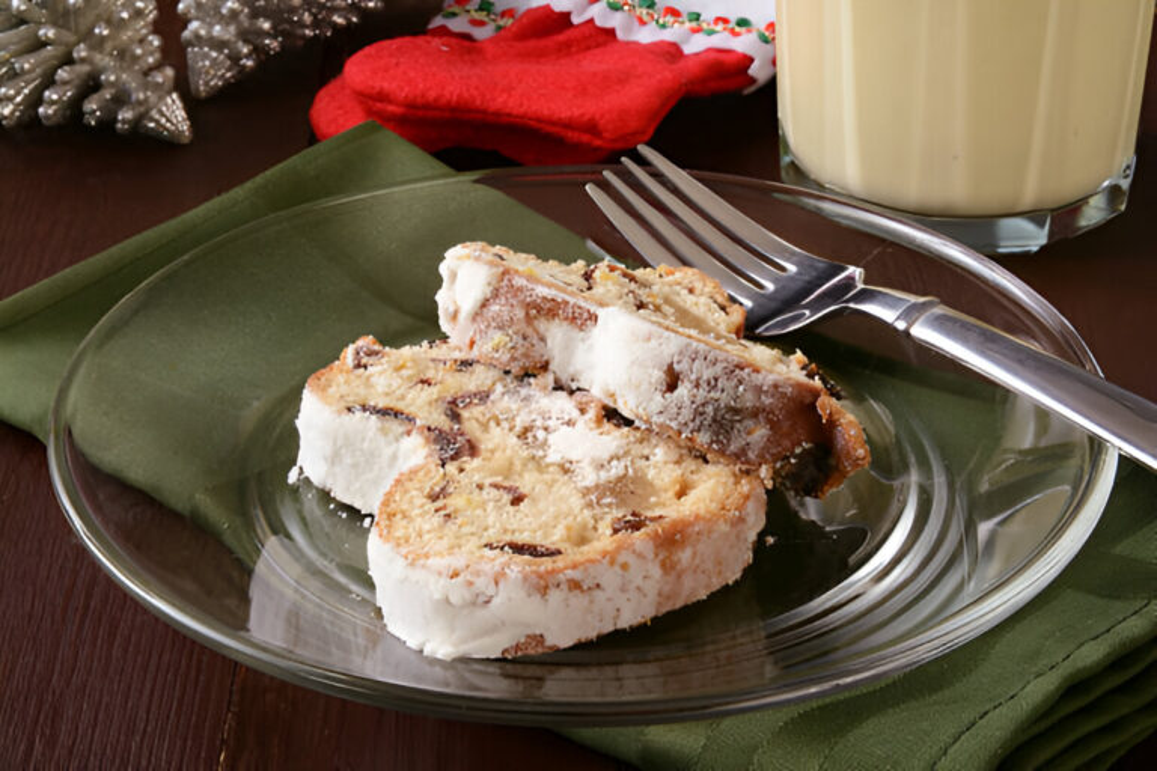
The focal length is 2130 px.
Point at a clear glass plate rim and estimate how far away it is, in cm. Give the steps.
Location: (582, 708)
Opposite edges: (77, 527), (1109, 482)
Size in pixels = sqrt((1109 - 77)^2 + (527 - 482)^2) = 1033 px
True size: about 16.5 cm
Distance = focal length * true size / size in pixels = 2130 * 16.5 / 1033 = 34.0 cm
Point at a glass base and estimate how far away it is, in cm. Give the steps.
Location: (996, 226)
Opposite edges: (782, 178), (1117, 214)
Size in pixels = sqrt((1117 - 782)^2 + (214 - 178)^2) = 337 px
True size: about 7.6 cm
Distance = focal length * true size / size in pixels = 2130 * 7.6 / 337 = 48.0 cm
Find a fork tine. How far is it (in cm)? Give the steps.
Location: (728, 214)
Opposite edges: (636, 148), (805, 267)
Size in pixels = sqrt((805 - 636)^2 + (267 - 148)^2) = 207 px
True size: about 4.4 cm
Distance = focal length * true size / size in pixels = 2130 * 4.4 / 207 = 45.3 cm
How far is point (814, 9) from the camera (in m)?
0.467
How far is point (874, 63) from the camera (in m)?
0.461
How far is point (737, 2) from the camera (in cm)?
59.3
